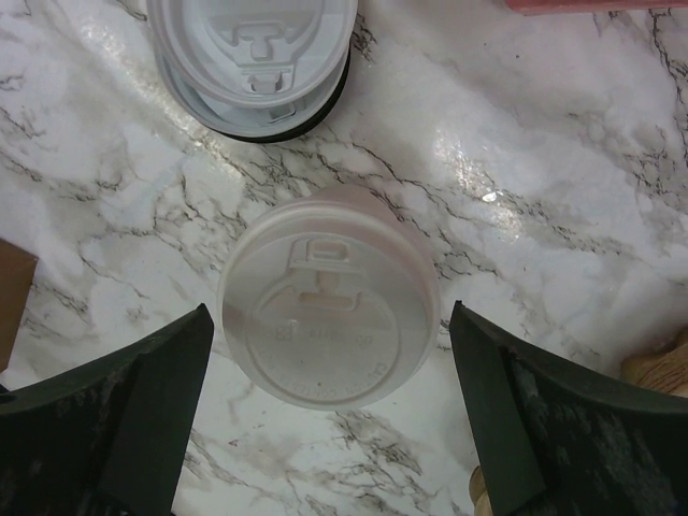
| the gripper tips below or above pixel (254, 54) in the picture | Below |
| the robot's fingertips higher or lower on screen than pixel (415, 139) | Lower |
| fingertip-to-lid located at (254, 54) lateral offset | Left 1.4 inches |
